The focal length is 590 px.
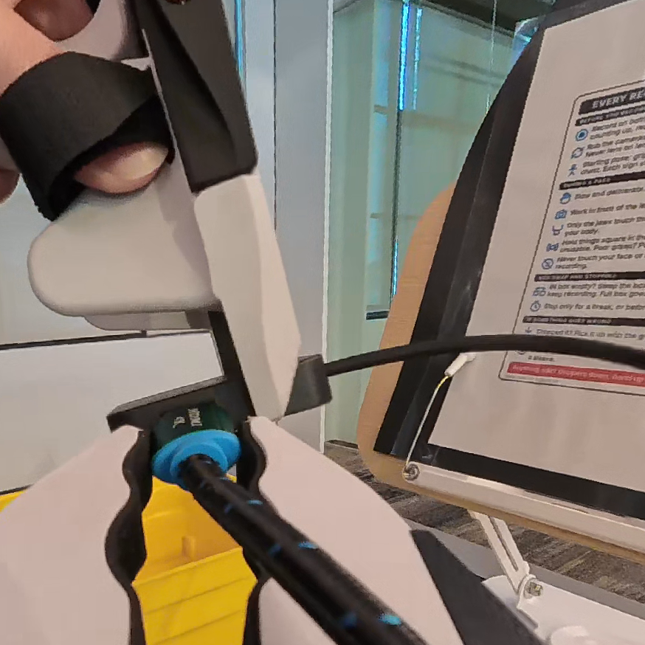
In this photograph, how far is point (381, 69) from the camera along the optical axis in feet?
15.18

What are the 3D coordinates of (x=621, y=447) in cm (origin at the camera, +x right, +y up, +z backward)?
(15.8, -7.6, -35.8)

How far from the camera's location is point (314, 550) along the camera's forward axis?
0.08 m

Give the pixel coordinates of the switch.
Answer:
(168, 400)

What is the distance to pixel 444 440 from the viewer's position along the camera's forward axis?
0.42m

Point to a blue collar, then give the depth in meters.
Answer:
(178, 454), 0.112 meters

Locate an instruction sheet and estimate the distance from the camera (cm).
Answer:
(643, 254), 39.5 cm

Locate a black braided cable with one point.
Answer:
[414, 637]

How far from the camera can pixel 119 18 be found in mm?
158

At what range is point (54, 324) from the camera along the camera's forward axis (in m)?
2.91

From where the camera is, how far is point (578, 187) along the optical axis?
434mm

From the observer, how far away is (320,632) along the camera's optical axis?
0.07 m

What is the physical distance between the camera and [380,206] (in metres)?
4.69
